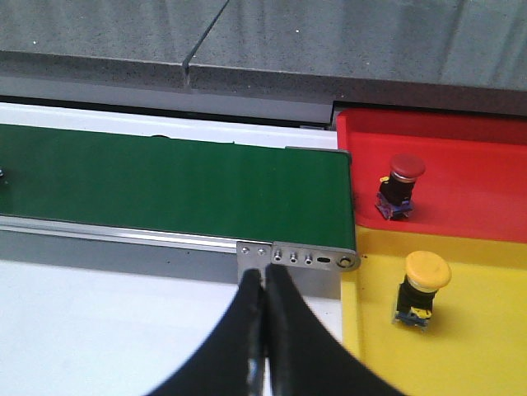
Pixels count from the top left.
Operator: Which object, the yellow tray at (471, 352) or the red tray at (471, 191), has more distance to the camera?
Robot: The red tray
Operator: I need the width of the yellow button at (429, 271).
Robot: 36 millimeters
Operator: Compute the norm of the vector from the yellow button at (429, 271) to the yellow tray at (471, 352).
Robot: 93 millimeters
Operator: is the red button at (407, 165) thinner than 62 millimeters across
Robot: Yes
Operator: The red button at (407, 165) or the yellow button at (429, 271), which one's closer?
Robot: The yellow button
